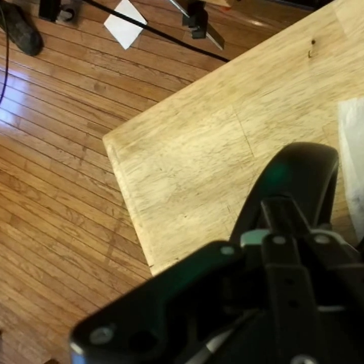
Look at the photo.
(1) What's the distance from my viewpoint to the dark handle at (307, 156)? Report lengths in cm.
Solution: 21.3 centimeters
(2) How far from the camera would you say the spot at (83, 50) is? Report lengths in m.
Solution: 1.665 meters
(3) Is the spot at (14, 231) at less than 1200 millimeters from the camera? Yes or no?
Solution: no
